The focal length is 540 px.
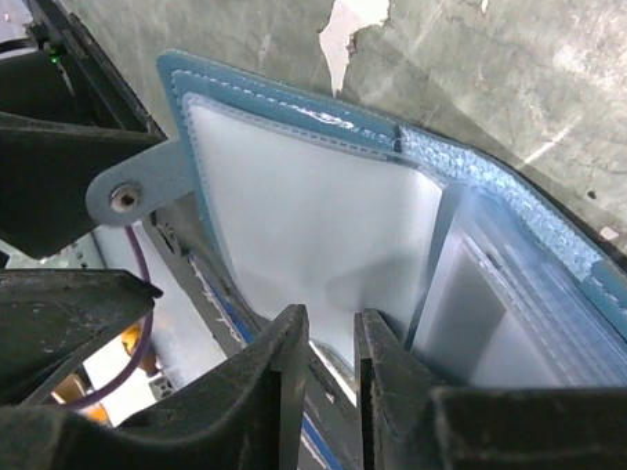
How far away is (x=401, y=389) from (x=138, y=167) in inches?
4.17

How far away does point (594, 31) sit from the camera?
6.9 cm

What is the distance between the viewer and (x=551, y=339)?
0.076 meters

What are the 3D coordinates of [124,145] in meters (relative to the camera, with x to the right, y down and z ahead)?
(-0.063, -0.030, 0.188)

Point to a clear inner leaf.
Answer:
(315, 219)

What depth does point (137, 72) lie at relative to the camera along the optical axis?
0.269 metres

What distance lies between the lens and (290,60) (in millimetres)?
140

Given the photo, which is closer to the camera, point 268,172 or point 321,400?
point 268,172

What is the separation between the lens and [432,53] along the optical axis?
0.096 meters

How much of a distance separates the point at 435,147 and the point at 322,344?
0.306ft

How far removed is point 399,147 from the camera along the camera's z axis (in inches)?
4.26

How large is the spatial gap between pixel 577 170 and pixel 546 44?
19mm

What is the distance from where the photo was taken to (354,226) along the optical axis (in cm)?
12.6

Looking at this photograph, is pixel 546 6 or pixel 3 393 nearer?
pixel 546 6

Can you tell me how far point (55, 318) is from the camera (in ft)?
0.493

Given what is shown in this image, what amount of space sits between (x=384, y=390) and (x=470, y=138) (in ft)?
0.153

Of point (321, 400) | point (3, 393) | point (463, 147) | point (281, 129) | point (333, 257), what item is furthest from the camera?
point (321, 400)

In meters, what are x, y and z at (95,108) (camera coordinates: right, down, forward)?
(-0.128, -0.074, 0.331)
